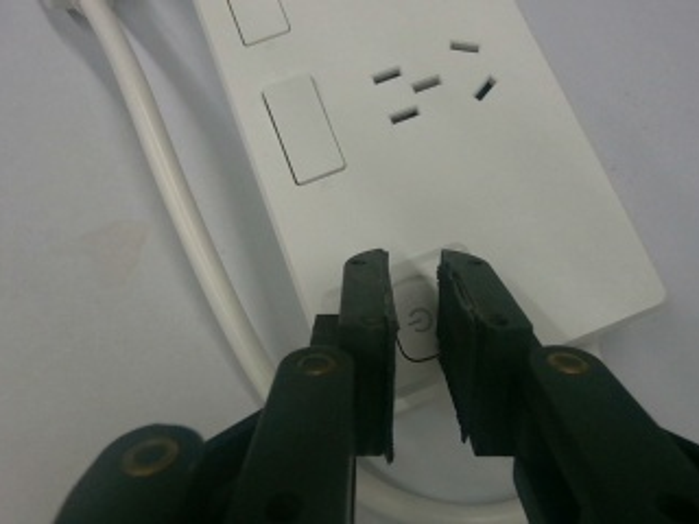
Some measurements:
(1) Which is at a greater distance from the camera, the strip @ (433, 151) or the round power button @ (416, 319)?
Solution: strip
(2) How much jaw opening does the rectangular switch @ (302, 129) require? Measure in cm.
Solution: 1.4
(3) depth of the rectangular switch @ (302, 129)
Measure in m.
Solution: 0.125
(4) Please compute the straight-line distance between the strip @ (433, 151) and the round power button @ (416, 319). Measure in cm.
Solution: 5.0
